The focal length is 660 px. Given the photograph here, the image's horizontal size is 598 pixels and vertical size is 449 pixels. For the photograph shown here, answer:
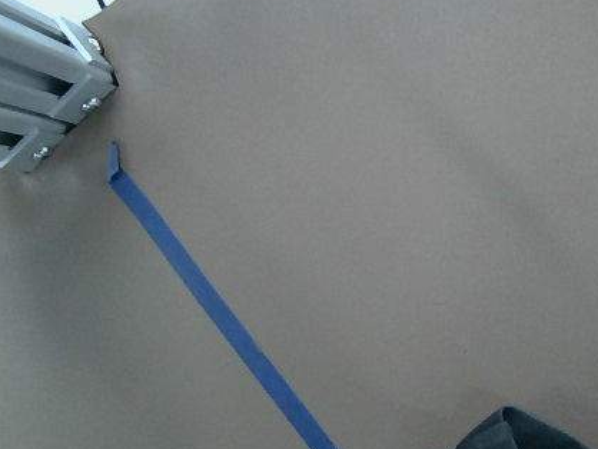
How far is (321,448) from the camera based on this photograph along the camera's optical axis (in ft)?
0.91

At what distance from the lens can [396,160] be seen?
0.885ft

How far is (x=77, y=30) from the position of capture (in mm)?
286

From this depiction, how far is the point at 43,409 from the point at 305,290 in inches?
5.62

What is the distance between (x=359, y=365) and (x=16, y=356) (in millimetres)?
168

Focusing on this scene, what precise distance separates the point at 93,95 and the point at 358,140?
4.61 inches

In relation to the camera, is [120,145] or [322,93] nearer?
[322,93]

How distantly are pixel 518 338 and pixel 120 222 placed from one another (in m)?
0.18

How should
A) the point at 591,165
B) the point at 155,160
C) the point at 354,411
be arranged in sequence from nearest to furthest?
1. the point at 591,165
2. the point at 354,411
3. the point at 155,160

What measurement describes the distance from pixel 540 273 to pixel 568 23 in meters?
0.10

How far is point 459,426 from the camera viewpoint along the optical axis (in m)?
0.27

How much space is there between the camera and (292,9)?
284 millimetres

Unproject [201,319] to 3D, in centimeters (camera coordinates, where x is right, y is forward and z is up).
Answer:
(-4.4, 29.3, -4.3)

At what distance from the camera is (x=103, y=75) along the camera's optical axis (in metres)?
0.29

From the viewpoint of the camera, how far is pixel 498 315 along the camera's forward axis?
262 millimetres

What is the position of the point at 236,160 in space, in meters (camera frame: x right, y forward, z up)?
(-0.027, 0.289, 0.028)

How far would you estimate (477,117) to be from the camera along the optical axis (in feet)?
0.86

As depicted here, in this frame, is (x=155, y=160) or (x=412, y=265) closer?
(x=412, y=265)

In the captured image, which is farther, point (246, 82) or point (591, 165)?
point (246, 82)

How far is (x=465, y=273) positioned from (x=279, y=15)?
0.13m

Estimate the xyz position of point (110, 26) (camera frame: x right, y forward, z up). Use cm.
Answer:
(-8.5, 30.1, 8.9)

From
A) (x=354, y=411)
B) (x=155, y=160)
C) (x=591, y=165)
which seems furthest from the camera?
(x=155, y=160)

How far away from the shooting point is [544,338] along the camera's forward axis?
25.8 centimetres
